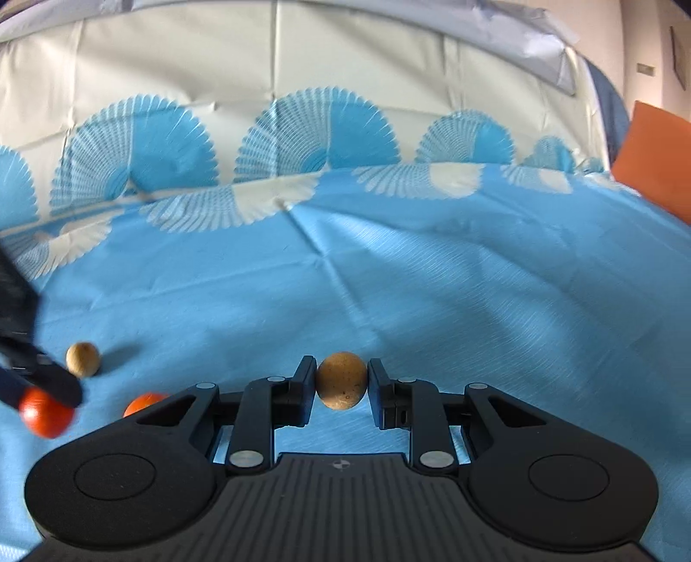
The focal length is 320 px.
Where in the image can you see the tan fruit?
(82, 358)

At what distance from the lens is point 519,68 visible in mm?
520

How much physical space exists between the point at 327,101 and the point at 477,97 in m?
0.31

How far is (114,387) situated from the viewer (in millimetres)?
161

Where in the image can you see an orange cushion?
(656,168)

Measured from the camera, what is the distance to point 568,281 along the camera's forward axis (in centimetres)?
26.7

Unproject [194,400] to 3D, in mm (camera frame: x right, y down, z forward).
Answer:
(-42, 31, 81)

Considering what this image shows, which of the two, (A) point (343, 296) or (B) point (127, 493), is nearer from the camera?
(B) point (127, 493)

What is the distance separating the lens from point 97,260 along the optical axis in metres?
0.29

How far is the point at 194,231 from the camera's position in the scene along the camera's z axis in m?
0.34

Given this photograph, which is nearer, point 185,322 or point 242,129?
point 185,322

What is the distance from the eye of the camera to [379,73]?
44.1cm

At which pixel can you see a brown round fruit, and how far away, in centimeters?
[341, 380], 12.3 centimeters

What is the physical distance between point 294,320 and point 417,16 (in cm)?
55.9

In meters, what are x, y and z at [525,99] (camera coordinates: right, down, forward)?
(0.411, -0.429, 0.553)

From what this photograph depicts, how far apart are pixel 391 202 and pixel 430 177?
13.1cm

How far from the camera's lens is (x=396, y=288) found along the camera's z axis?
251 mm

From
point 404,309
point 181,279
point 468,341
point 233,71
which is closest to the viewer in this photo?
point 468,341

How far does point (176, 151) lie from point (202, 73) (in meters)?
0.12

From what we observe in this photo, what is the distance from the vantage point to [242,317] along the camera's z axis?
0.727ft
